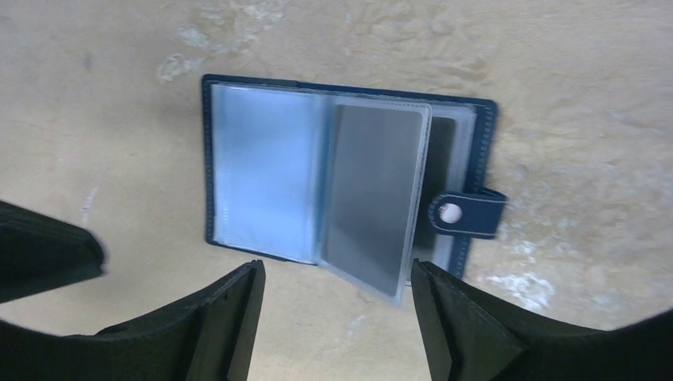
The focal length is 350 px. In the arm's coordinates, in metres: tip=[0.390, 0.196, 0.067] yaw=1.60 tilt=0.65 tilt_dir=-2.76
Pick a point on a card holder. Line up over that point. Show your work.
Card holder: at (347, 166)
Spot straight below the gripper: (354, 234)
Gap right in the image ≈ -0.004 m
Gap up in the image ≈ 0.035 m
Image right, in the arm's axes = (cos(yaw), sin(yaw)) = (cos(1.60), sin(1.60)) = (-0.029, 1.000)
Image up, in the arm's axes = (-sin(yaw), cos(yaw)) = (-1.000, -0.029)
Move = gap right × image right + gap up × image up = -0.004 × (-0.029, 1.000) + 0.035 × (-1.000, -0.029) = (-0.035, -0.005) m
New position = tip + move = (0.390, 0.196) + (-0.035, -0.005) = (0.355, 0.191) m
Distance to move = √((-0.035)² + (-0.005)²) = 0.035 m
Lined up to begin with (within 0.02 m)? 0.035 ≥ 0.02, so no
